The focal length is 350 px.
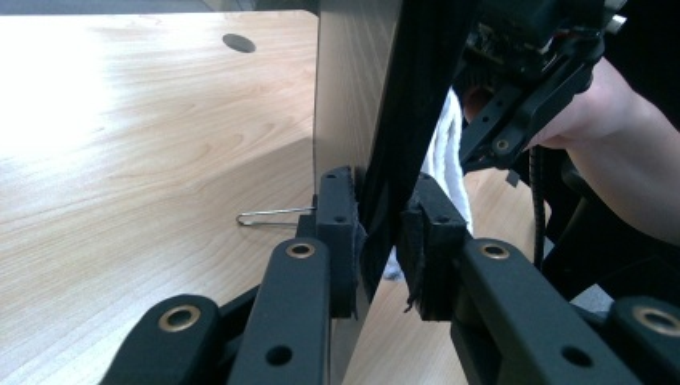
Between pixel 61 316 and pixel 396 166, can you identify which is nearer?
pixel 396 166

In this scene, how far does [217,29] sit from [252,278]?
16.06 inches

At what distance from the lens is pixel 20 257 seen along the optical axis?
23.1cm

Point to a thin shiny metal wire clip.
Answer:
(268, 217)

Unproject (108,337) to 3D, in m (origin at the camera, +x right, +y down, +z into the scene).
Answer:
(-0.149, 0.093, 0.222)

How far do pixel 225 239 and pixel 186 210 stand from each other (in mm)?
43

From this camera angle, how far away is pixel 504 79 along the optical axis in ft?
0.553

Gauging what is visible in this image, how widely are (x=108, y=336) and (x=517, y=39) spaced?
28.6 centimetres

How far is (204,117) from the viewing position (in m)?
0.386

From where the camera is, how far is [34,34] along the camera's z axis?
36.5cm

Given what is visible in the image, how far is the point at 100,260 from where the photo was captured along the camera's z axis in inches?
9.80

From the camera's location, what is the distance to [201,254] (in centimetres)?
28.3

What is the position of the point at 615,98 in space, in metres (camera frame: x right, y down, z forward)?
(0.162, -0.056, 0.204)

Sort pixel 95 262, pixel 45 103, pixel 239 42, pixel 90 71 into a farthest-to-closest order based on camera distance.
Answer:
pixel 239 42 > pixel 90 71 > pixel 45 103 > pixel 95 262

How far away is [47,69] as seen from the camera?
13.45 inches

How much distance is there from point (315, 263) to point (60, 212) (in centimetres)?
28.0

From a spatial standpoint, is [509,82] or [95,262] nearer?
[509,82]

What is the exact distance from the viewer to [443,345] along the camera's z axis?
32.1cm
